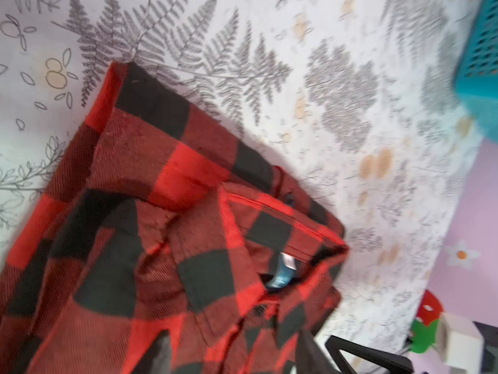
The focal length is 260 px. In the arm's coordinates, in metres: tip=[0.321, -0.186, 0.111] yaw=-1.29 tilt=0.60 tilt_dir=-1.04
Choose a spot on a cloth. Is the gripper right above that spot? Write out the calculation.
Cloth: pixel (161, 227)
Going straight down, the gripper lands at: (164, 250)
Offset right in the picture ≈ 0.000 m
Offset up in the picture ≈ 0.012 m
Picture right, in the arm's axes = (cos(yaw), sin(yaw)) = (cos(-1.29), sin(-1.29)) = (0.277, -0.961)
Picture up, in the arm's axes = (-sin(yaw), cos(yaw)) = (0.961, 0.277)
Move = offset right × picture right + offset up × picture up = 0.000 × (0.277, -0.961) + 0.012 × (0.961, 0.277) = (0.012, 0.003) m
Target = tip + move = (0.321, -0.186) + (0.012, 0.003) = (0.333, -0.183) m
Length of the move = √(0.012² + 0.003²) = 0.012 m
Lined up (within 0.02 m)? 0.012 < 0.02, so yes
